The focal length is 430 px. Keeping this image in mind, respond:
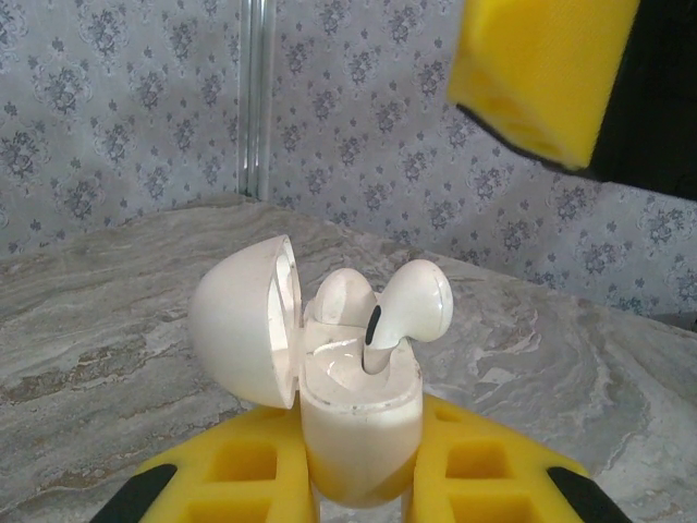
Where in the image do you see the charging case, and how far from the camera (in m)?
[361, 436], 0.059 m

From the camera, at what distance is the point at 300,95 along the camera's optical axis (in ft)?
2.332

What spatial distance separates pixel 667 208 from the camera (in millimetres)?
519

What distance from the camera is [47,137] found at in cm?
47.8

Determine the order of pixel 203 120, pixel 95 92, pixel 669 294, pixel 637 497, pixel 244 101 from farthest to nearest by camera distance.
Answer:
1. pixel 244 101
2. pixel 203 120
3. pixel 669 294
4. pixel 95 92
5. pixel 637 497

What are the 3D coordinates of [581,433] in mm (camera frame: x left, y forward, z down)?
(-183, 331, 134)

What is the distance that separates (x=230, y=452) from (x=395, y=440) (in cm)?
2.6

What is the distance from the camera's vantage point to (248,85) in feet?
2.374

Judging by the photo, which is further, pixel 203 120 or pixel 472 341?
pixel 203 120

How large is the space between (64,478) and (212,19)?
63.0 centimetres

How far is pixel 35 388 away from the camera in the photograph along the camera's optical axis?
11.80 inches

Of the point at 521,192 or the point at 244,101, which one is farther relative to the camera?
the point at 244,101

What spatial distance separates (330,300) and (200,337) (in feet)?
0.073

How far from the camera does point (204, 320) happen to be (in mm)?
62

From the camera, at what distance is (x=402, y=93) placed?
2.066 ft

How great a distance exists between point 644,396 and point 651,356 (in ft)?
0.264

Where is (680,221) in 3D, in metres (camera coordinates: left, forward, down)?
(-0.409, 0.518, -0.049)

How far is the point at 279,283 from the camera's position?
6.6 cm
